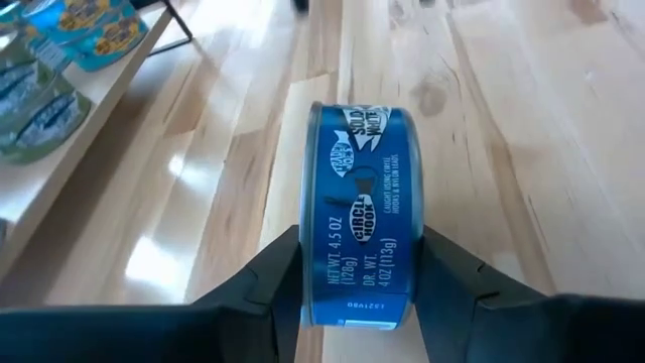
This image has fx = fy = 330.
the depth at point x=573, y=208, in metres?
Somewhere near 0.143 m.
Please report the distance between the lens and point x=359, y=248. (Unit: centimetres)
Maybe 8.9 cm.
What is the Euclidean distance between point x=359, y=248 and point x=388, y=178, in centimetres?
Roughly 2.1 cm.
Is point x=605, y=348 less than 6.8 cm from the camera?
yes
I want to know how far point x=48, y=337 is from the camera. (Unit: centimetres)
It's 3.5 cm away.
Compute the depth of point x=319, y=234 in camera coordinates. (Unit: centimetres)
9.0 cm, roughly.
